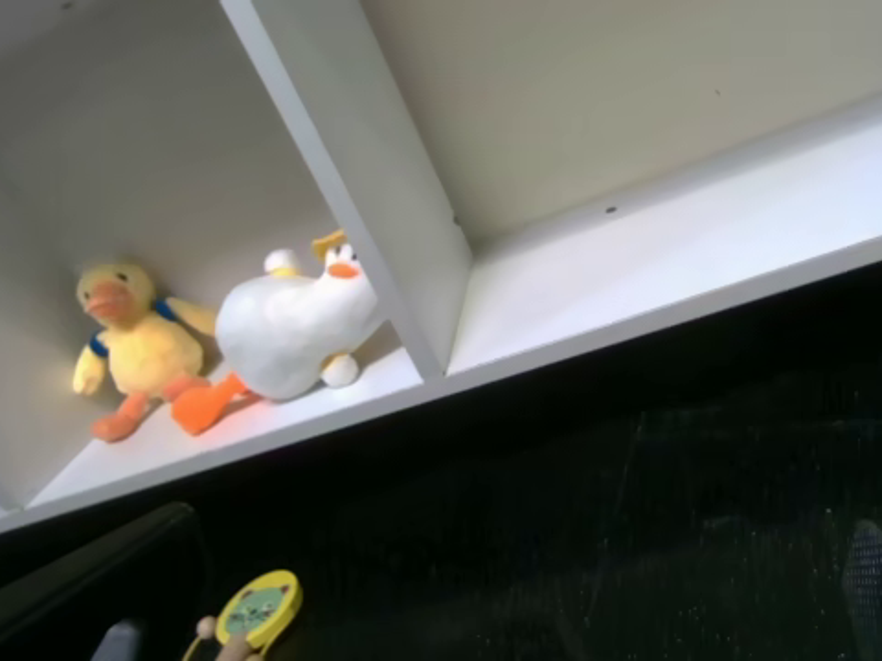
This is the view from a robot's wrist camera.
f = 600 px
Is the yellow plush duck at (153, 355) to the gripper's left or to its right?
left

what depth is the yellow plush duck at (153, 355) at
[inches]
17.5

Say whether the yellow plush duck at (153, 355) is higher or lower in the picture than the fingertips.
higher

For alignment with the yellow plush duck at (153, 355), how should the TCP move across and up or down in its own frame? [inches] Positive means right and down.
(-10.1, 5.9)

